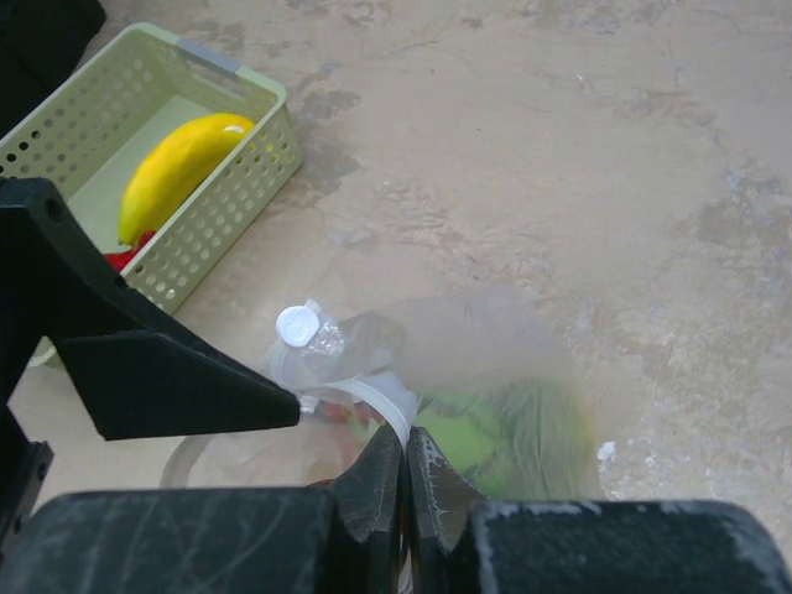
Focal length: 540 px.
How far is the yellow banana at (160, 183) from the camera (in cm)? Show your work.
Real span ≈ 13.7 cm
Endpoints: (117, 230), (225, 114)
Span in the image = √((225 − 117)² + (230 − 114)²) = 158 px
Distance from the camera = focal length × real span ÷ span in the image = 540 × 13.7 ÷ 158 = 46.8 cm
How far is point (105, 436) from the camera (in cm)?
20.2
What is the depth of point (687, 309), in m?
0.411
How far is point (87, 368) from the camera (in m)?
0.181
